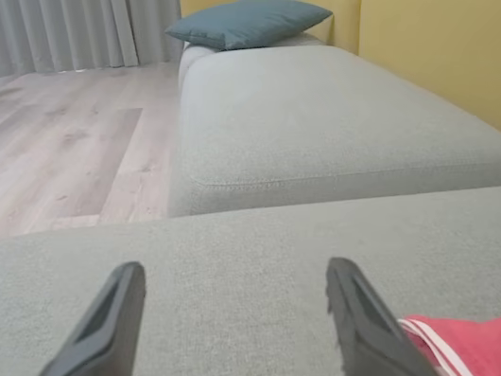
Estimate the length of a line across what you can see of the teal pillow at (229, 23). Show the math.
True size ~ 63.7 cm
Endpoints: (167, 29), (329, 16)
Size in the image = sqrt((329 - 167)**2 + (29 - 16)**2) = 163 px
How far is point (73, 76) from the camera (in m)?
3.356
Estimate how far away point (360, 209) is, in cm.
47.3
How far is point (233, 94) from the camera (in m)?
0.994
